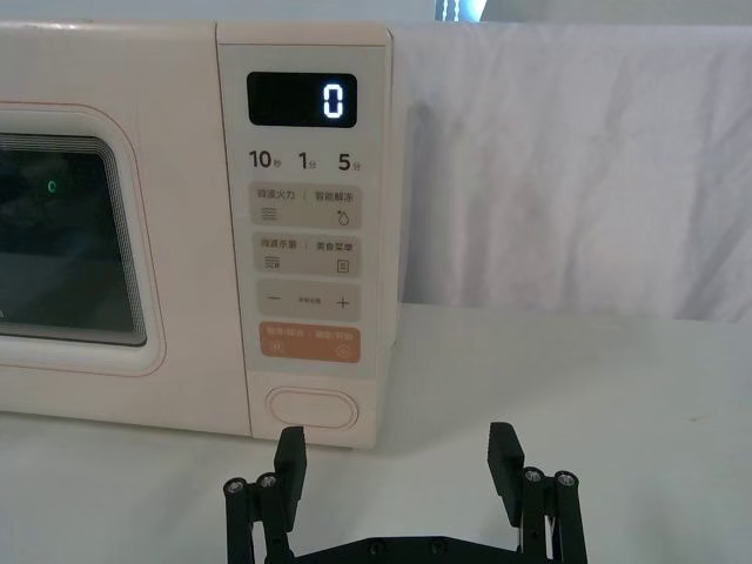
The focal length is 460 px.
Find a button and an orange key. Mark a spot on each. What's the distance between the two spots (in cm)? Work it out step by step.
Button: pixel (311, 408), depth ≈ 28.6 cm
Orange key: pixel (311, 343), depth ≈ 26.8 cm
Difference across the image ≈ 4.2 cm
Depth difference = 28.6 - 26.8 = 1.8 cm
Straight-line distance = sqrt(difference across the image^2 + depth difference^2) = sqrt(4.2^2 + 1.8^2) = 4.6 cm
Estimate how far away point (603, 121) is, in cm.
51.9
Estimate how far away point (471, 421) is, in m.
0.34
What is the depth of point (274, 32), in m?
0.21
